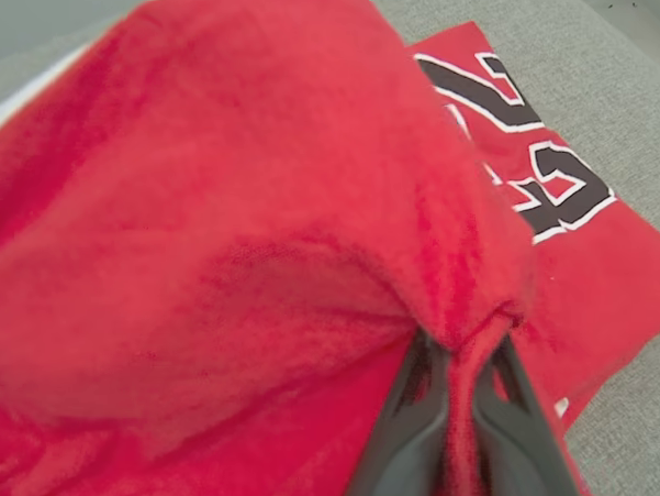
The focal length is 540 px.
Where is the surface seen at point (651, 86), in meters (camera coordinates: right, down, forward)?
(0.162, -0.084, 0.255)

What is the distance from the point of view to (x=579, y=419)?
0.175 metres

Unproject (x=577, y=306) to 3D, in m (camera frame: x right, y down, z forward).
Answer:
(0.078, 0.018, 0.161)

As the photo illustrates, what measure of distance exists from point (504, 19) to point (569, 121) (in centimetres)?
7.6

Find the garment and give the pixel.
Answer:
(175,279)

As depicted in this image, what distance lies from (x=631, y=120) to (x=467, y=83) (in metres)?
0.098

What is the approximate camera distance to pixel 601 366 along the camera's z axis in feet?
0.497

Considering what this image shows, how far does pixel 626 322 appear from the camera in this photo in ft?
0.517

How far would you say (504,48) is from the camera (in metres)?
0.271

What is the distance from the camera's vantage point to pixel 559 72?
26.2cm

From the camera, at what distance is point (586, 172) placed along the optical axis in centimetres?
20.2

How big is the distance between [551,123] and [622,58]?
0.069 m

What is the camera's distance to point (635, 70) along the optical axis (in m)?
0.262

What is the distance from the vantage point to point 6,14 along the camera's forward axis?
21.64 inches

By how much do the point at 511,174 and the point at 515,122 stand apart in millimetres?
26
